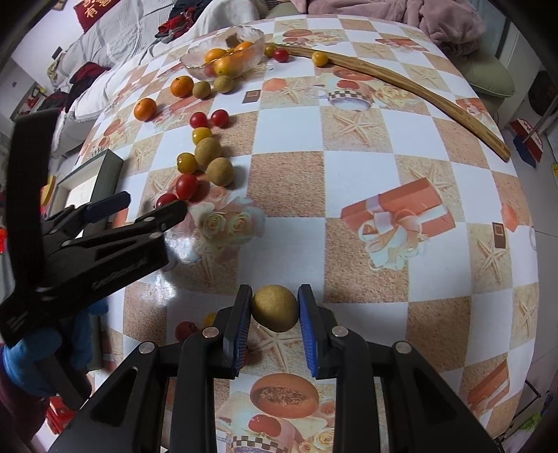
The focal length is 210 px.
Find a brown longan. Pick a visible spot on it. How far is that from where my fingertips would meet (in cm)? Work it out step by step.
Where the fingertips would meet: pixel (275, 297), depth: about 12.9 cm
Brown longan: pixel (275, 308), depth: about 10.3 cm
Ahead = object depth - fingertip depth = 10.3 - 12.9 = -2.6 cm
Right of the fingertips: about 0.0 cm
Down from the fingertips: about -0.1 cm
Total distance = sqrt(ahead^2 + right^2 + down^2) = sqrt((-2.6)^2 + 0.0^2 + (-0.1)^2) = 2.6 cm
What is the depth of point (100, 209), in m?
0.15
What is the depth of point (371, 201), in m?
0.16
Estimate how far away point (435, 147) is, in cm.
15.5
